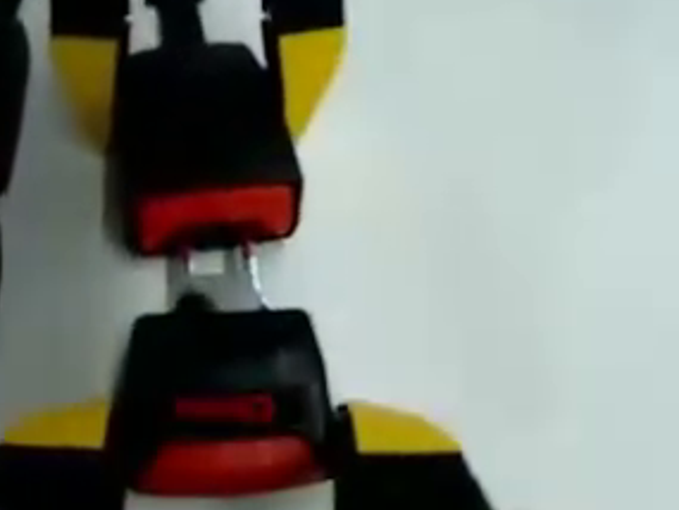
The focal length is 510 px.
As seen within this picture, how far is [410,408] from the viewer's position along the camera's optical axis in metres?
0.146

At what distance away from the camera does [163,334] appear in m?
0.118

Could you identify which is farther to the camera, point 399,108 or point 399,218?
point 399,108

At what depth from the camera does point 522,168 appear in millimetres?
203

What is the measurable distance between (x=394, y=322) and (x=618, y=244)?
0.116 metres

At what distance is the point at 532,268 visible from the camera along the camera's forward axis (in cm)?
18.0

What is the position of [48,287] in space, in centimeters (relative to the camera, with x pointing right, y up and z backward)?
(-8.6, -1.2, -13.3)

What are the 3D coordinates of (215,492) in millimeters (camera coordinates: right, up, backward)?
(-25, -54, -103)

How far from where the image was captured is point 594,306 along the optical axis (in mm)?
180

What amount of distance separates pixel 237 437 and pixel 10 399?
0.069m

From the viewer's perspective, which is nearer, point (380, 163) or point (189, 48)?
point (189, 48)

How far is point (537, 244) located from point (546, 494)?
0.091 metres

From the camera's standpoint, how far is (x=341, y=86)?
199 mm

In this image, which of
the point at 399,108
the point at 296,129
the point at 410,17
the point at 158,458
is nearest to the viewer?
the point at 158,458

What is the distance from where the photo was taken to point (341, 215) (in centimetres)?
17.0

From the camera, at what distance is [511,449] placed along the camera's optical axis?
147 millimetres

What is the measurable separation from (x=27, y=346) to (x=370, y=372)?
0.101 metres

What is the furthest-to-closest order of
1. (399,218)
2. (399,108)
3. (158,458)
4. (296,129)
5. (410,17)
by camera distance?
(410,17) → (399,108) → (399,218) → (296,129) → (158,458)

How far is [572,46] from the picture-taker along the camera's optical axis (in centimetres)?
26.4

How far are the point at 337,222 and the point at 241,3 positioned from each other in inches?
4.79

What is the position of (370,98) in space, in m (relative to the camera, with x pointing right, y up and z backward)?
(0.014, 0.062, -0.199)

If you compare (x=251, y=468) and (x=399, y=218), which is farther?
(x=399, y=218)

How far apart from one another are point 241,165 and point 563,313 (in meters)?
0.128
